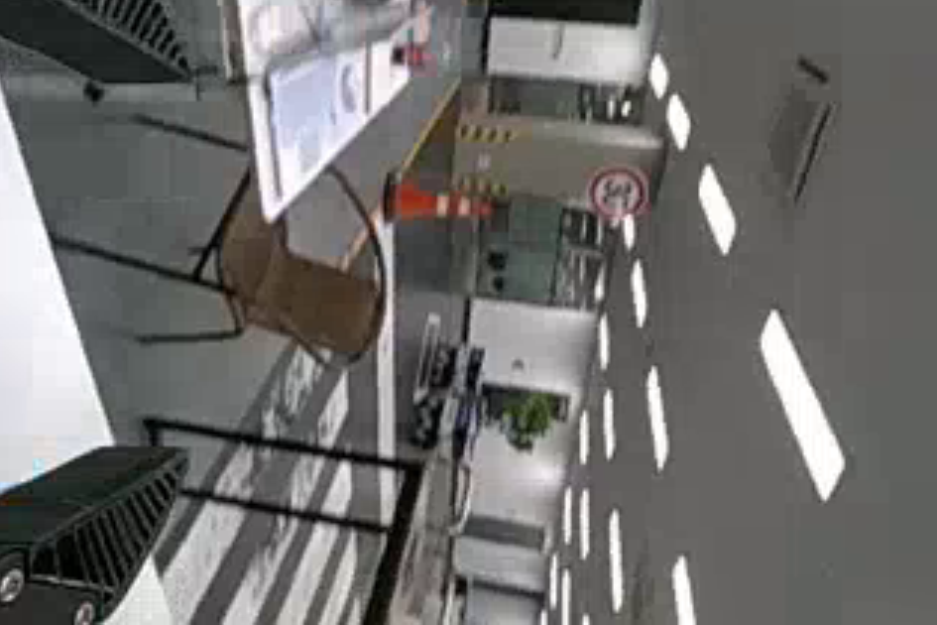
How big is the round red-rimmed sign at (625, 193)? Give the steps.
Real span ≈ 42.3 cm
Edge pixels: (590, 193), (646, 193)
Span in the image = 646 - 590 = 56 px
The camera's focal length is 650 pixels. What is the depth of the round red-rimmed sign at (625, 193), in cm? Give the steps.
Depth = focal length × real span / span in the image = 650 × 42.3 / 56 = 491.0 cm
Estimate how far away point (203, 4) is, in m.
2.16
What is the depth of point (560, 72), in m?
9.65
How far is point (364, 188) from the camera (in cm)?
469.4
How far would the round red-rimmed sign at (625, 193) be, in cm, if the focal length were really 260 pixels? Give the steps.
Depth = focal length × real span / span in the image = 260 × 42.3 / 56 = 196.4 cm
